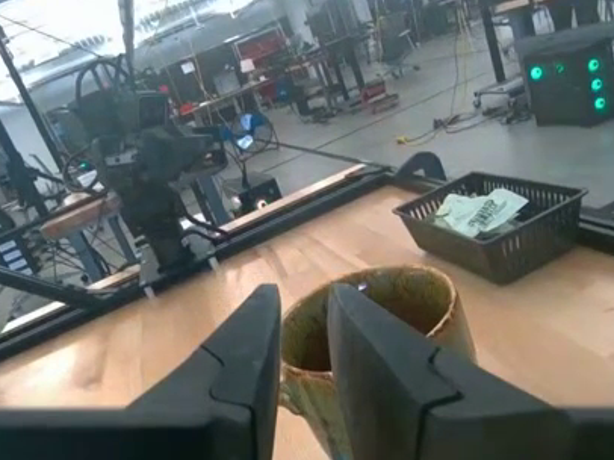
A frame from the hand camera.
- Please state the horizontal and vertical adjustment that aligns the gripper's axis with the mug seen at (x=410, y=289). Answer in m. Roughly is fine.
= right by 0.08, down by 0.08
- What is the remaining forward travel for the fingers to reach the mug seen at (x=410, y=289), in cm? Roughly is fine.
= 16
